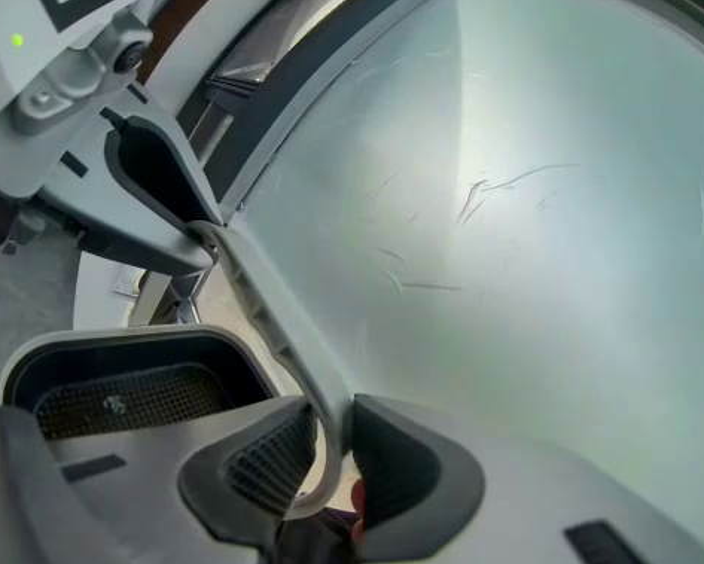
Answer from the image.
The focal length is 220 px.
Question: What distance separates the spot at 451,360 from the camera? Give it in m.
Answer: I'd say 0.287 m.

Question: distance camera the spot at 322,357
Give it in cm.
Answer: Depth: 10.1 cm.

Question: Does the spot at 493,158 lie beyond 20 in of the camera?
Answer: nope

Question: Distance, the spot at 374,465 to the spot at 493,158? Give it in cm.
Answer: Around 39.1 cm, point to point.

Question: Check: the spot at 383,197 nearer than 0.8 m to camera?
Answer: yep

